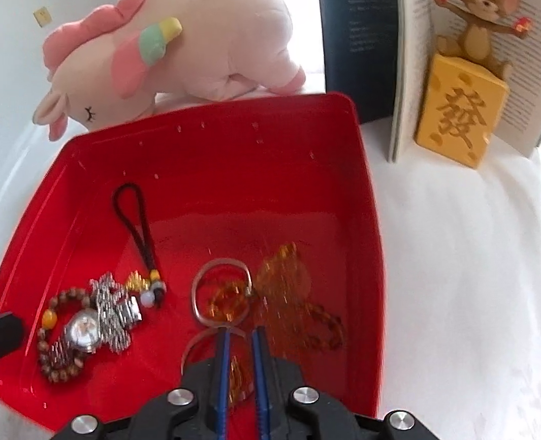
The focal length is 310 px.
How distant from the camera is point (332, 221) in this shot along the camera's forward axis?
0.222m

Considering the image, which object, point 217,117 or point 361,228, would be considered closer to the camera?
point 361,228

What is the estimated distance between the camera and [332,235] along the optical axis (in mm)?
215

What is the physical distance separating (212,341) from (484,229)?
0.697 ft

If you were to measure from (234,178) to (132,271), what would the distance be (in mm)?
114

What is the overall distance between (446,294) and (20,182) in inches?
20.80

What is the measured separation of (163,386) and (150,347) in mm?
29

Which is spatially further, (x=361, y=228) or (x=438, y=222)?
(x=438, y=222)

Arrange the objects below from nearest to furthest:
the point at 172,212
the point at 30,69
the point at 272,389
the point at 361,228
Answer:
the point at 272,389
the point at 361,228
the point at 172,212
the point at 30,69

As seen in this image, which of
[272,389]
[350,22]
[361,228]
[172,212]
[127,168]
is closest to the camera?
[272,389]

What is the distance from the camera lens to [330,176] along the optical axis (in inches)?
9.64

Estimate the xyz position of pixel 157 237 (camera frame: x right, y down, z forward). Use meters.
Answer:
(-0.091, 0.013, 0.241)

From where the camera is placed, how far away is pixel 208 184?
0.265 m

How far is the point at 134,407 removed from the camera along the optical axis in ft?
0.529

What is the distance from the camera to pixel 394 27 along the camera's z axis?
209 millimetres

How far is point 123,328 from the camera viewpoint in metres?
0.189

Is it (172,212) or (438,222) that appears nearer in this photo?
(438,222)

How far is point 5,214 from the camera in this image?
0.320 metres

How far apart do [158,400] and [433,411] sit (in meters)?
0.153

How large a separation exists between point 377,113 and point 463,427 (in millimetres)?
264

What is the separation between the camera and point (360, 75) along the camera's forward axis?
23.5cm

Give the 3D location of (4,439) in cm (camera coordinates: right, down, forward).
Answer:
(-23.0, 18.5, 14.2)

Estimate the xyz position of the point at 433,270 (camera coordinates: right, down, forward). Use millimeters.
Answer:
(109, 30, 186)
